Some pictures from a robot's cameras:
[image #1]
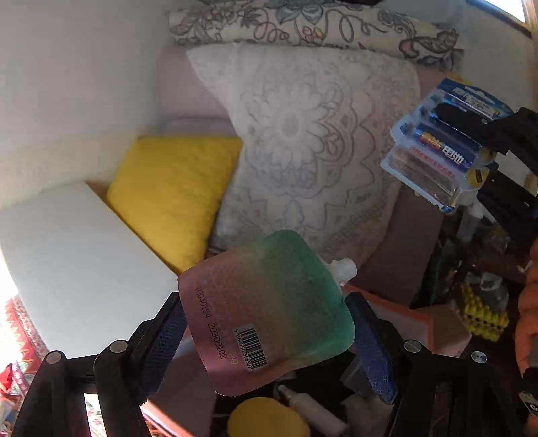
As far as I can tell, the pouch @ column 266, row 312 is 8.7cm from the camera.
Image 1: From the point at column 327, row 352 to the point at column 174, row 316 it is 7.2cm.
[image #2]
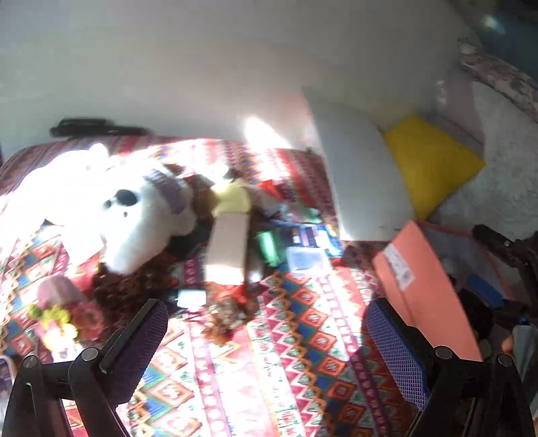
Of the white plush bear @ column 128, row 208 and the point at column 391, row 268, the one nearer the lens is the white plush bear @ column 128, row 208.
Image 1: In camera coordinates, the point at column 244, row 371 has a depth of 8.0cm.
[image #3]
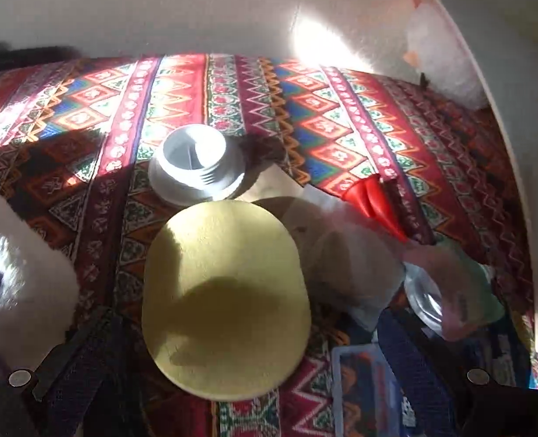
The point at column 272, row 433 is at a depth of 12.6cm.
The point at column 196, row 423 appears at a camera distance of 12.3cm.
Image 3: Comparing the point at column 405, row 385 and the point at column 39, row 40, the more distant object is the point at column 39, row 40.
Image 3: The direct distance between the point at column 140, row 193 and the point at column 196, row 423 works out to 17.0cm.
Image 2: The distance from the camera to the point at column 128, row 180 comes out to 24.5cm.
